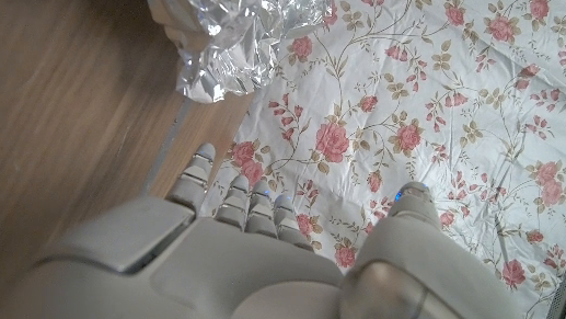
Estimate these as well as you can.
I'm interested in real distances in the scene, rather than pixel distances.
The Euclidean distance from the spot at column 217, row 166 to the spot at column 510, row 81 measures 718 millimeters.
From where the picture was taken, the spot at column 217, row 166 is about 516 millimeters away.
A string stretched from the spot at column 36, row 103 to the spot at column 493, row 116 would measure 778 millimeters.
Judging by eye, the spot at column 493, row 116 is 578 millimeters from the camera.
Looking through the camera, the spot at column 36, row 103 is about 127 millimeters away.
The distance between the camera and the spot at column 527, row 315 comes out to 554 millimeters.
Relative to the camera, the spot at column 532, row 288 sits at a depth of 558 millimeters.
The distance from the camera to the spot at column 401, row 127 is 567 millimeters.
